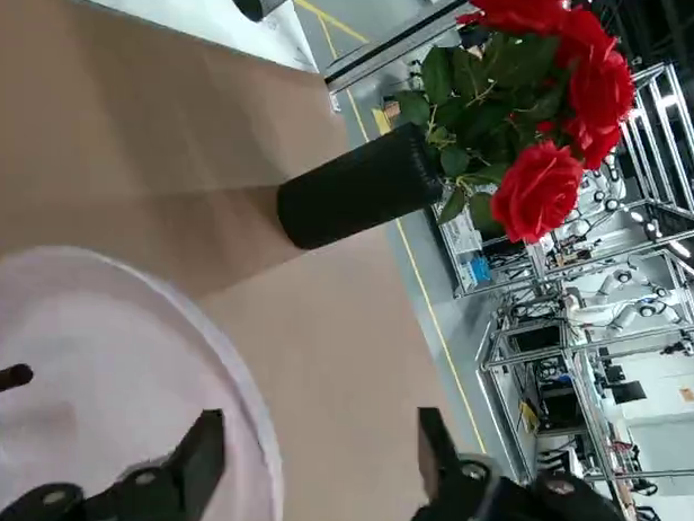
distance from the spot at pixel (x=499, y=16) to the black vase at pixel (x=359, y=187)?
21.2 centimeters
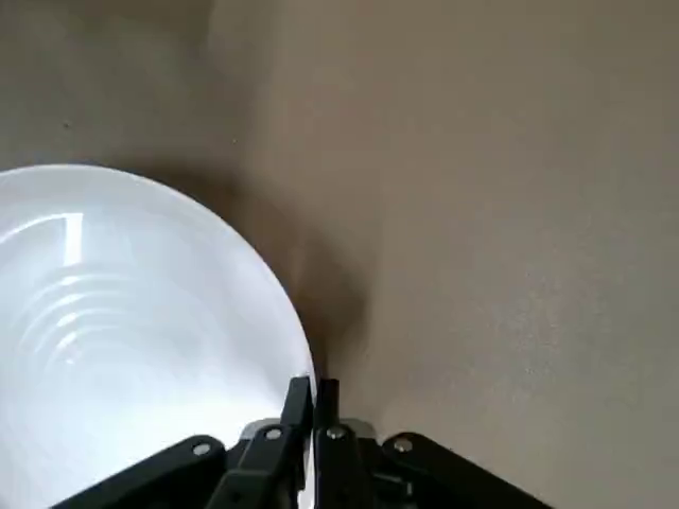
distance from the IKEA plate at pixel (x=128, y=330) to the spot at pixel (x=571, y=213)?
18.2 centimeters
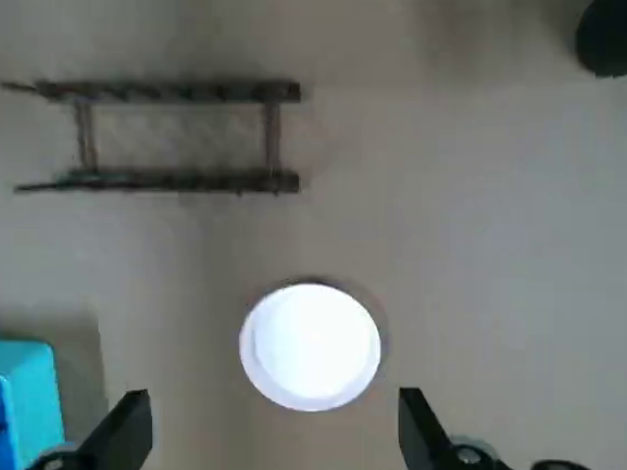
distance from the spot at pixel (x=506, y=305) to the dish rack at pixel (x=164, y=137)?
49.2 centimeters
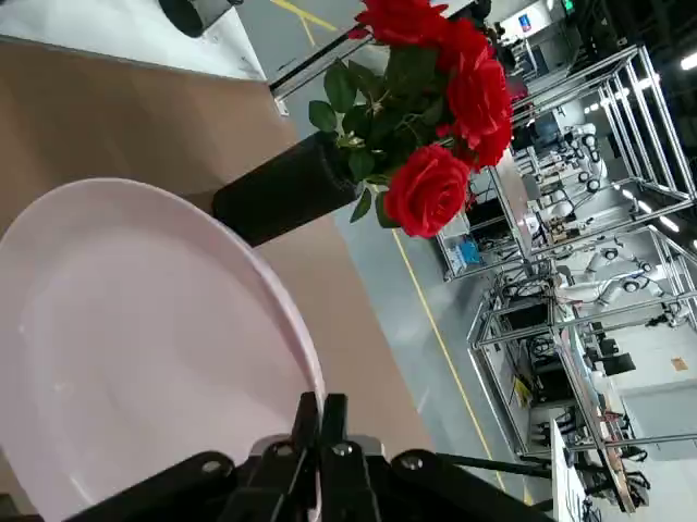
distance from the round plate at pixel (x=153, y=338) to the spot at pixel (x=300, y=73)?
69.9 centimeters
